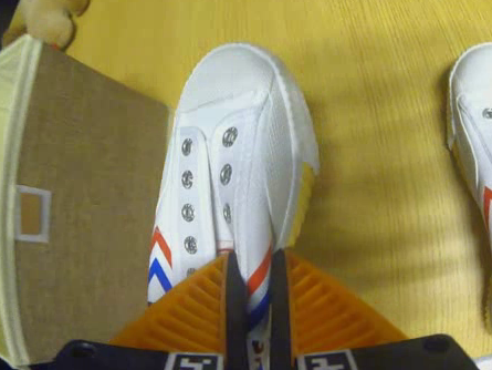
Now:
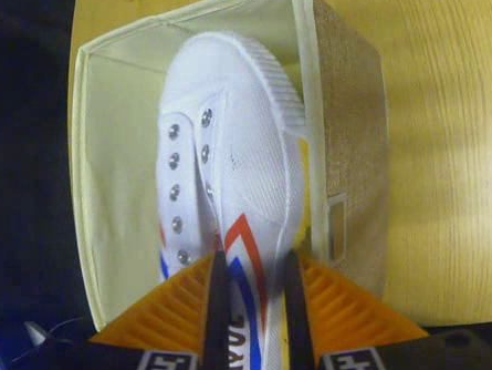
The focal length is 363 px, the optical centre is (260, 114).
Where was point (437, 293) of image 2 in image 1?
hidden
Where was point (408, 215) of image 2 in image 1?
hidden
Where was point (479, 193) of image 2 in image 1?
hidden
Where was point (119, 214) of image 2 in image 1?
out of view
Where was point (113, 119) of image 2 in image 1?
out of view
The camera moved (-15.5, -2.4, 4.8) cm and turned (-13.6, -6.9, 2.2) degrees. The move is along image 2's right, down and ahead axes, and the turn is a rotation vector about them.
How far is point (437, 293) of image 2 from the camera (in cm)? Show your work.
Match in image 1: hidden, so can't triangulate
Depth by eye ~ 26.2 cm
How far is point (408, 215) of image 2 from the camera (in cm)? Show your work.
Match in image 1: hidden, so can't triangulate
Depth by eye ~ 28.7 cm
